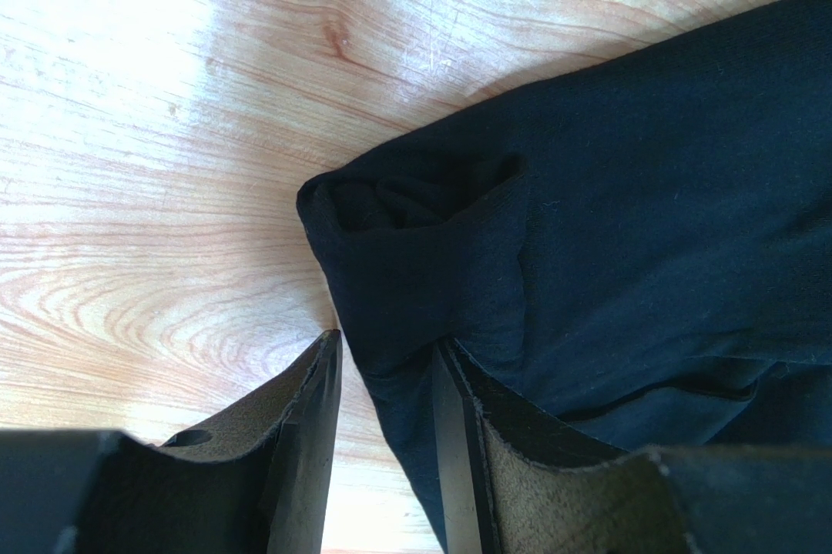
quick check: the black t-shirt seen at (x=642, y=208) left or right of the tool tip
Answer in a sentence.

The side of the gripper that the black t-shirt seen at (x=642, y=208) is on is the right.

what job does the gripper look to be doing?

It looks to be handling a dark piece of cloth, possibly to fold or straighten it.

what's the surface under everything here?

Light wood-grain tabletop or floor

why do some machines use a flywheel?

A flywheel stores rotational energy and smooths out changes in speed.

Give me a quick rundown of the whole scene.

A dark, black or navy piece of fabric lies on a light wood-grain surface, filling much of the right side of the view. Its near corner is bunched and folded over, with more creases toward the lower right. Two dark gripper fingers come in from the bottom edge, around the edge of the cloth.

